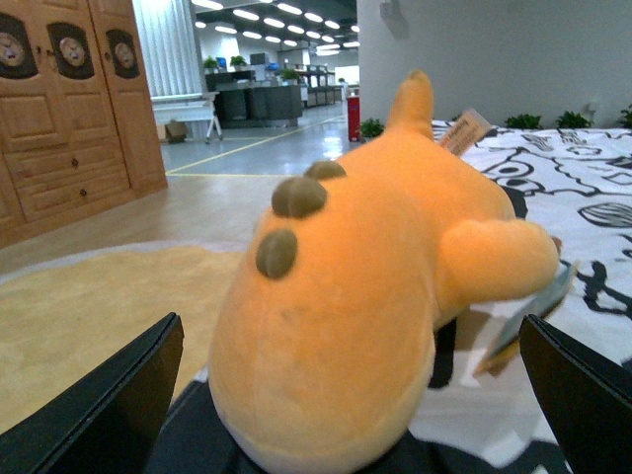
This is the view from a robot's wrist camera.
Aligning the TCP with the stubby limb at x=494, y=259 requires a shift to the right.
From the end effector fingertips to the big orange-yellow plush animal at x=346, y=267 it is 4.7 cm.
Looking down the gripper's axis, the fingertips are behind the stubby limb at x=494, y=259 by 7.9 cm.
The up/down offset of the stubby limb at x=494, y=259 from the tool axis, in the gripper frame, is 2.9 cm down.
